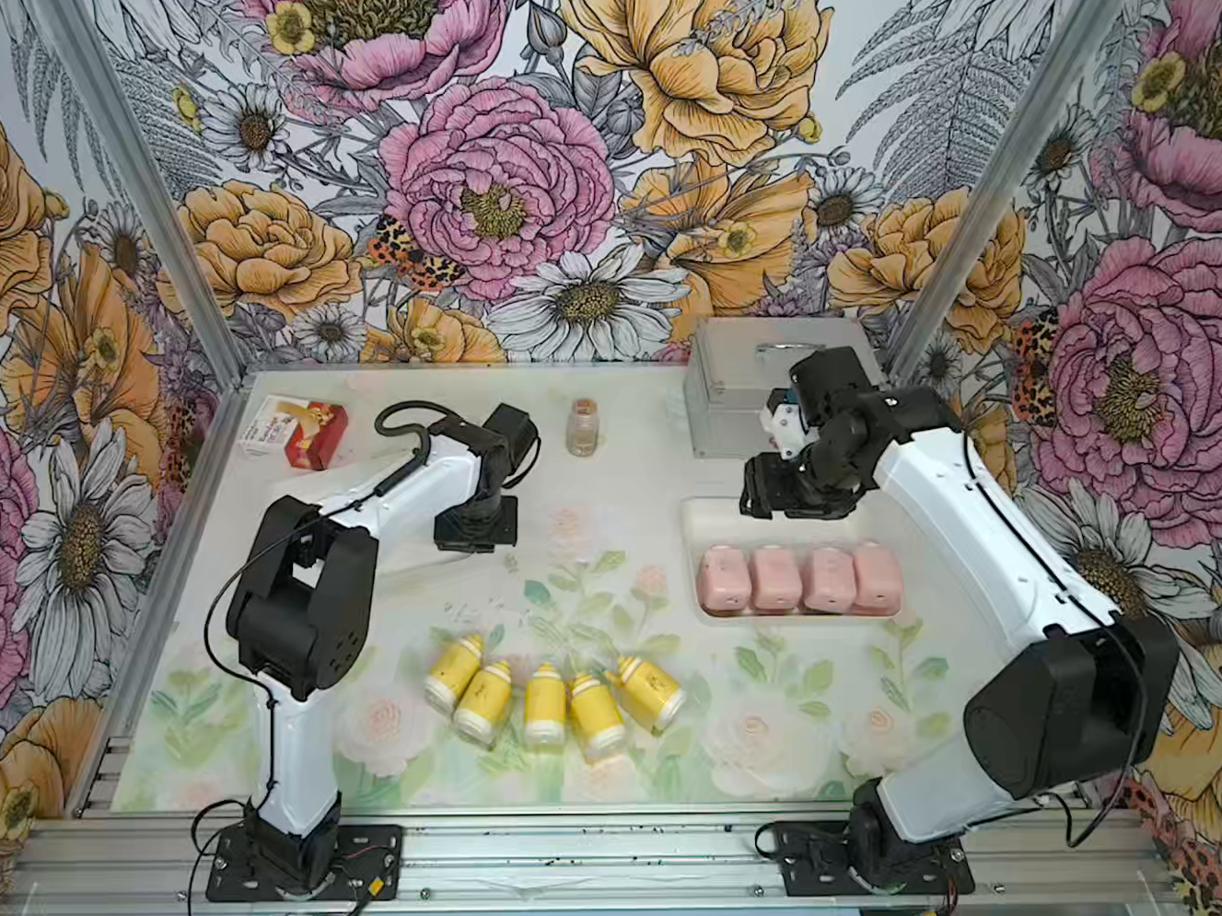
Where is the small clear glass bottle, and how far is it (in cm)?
(583, 417), 105.6 cm
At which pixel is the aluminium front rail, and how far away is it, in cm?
(118, 863), 93.7 cm
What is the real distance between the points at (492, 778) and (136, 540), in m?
0.60
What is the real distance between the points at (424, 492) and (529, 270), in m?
0.60
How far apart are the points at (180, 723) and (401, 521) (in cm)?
50.0
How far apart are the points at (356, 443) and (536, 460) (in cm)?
43.2
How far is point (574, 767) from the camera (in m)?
0.82
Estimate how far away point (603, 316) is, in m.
1.19
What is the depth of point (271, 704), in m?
0.56
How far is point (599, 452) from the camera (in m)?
1.11
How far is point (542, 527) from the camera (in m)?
1.02
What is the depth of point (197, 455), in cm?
117.3
